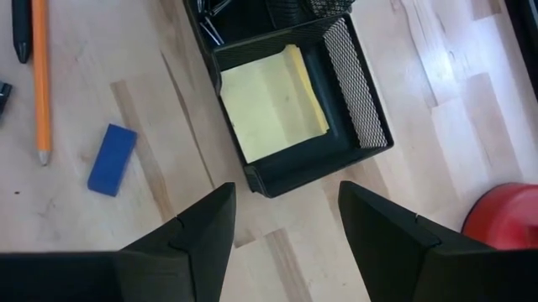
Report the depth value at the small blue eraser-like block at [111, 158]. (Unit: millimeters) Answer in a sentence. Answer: Relative to the camera, the small blue eraser-like block at [111, 158] sits at a depth of 196 millimeters.
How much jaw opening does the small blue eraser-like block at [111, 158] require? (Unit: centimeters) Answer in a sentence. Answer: The breadth of the small blue eraser-like block at [111, 158] is about 2.1 centimeters.
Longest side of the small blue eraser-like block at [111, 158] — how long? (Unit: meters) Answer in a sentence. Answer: Physically, the small blue eraser-like block at [111, 158] is about 0.050 meters in length.
